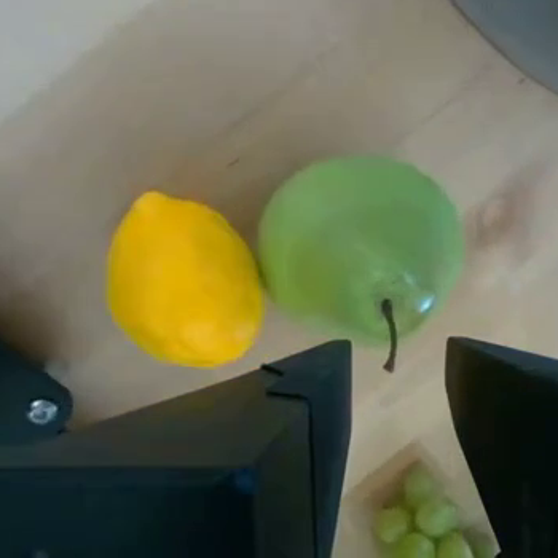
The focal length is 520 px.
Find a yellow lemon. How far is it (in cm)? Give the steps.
Pixel: (184, 282)
Opposite edges: (107, 263), (263, 302)
Apparent size = sqrt((263 - 107)^2 + (302 - 263)^2) = 161 px
True size: about 5.4 cm
Depth = focal length * true size / apparent size = 520 * 5.4 / 161 = 17.4 cm
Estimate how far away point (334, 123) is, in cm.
20.6
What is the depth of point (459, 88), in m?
0.219
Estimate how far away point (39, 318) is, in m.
0.196
